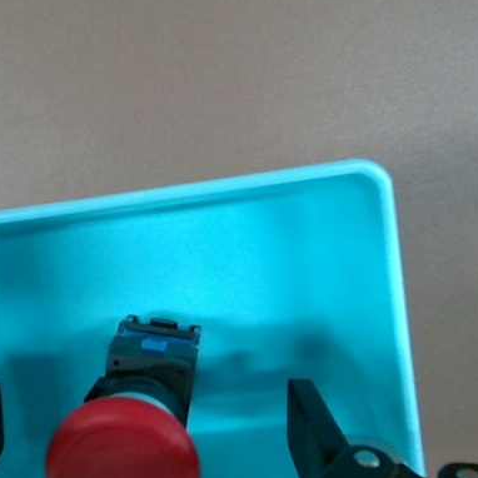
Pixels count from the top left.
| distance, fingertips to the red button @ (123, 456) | 4.8 centimeters. |
